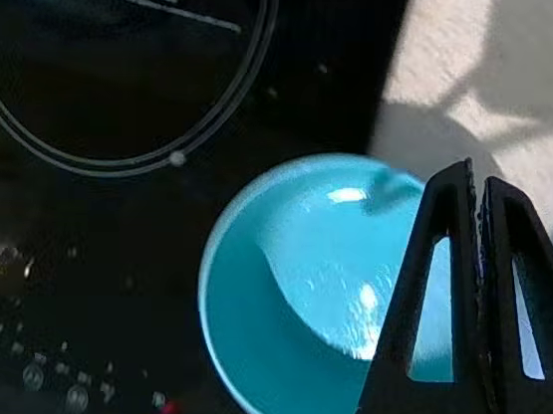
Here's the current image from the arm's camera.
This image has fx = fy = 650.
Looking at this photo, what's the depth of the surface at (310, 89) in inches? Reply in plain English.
The depth is 11.6 in.
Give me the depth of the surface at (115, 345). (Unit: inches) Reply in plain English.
About 13.6 in from the camera.
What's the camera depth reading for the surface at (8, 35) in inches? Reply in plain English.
14.4 in, roughly.
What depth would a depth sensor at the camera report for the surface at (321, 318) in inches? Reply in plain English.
Around 11.5 in.
